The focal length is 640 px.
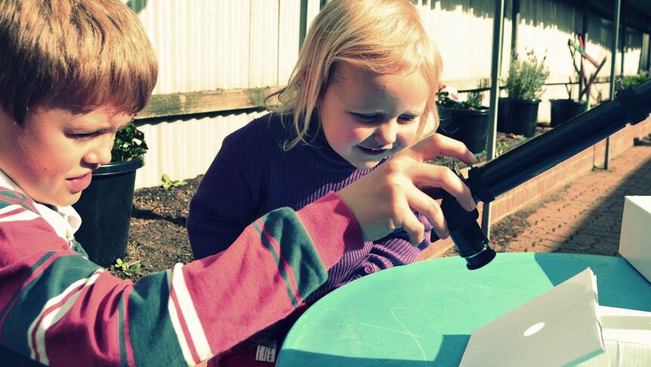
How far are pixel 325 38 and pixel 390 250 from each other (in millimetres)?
670

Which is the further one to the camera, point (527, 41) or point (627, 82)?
point (627, 82)

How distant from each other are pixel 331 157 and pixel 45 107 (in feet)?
3.20

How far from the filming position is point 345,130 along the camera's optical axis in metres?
1.55

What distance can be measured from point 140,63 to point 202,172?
3421 mm

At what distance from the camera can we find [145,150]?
11.1ft

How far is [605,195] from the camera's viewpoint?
21.6ft

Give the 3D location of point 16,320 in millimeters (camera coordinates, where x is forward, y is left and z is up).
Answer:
(822, 396, -175)

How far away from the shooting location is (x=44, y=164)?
101 cm

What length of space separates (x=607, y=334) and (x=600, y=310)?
0.31 ft

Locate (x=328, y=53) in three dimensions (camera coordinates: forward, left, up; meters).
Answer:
(1.64, -0.01, 0.33)

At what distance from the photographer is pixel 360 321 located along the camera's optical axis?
135 cm

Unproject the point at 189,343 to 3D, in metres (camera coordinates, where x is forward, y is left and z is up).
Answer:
(0.83, 0.18, -0.21)

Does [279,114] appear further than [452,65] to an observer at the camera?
No

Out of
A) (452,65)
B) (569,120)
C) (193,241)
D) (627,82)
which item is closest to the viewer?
(569,120)

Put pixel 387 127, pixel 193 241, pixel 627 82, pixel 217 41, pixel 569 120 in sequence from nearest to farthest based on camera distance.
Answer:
pixel 569 120
pixel 387 127
pixel 193 241
pixel 217 41
pixel 627 82

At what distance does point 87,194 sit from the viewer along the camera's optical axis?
3000 mm

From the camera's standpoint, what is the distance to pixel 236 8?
4.41 meters

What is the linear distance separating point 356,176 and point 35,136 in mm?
1064

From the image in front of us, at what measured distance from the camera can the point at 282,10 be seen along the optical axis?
4.77 m

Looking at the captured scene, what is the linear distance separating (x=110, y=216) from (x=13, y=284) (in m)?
2.28

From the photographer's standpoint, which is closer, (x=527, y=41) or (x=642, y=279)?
(x=642, y=279)

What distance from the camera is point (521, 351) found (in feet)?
3.33
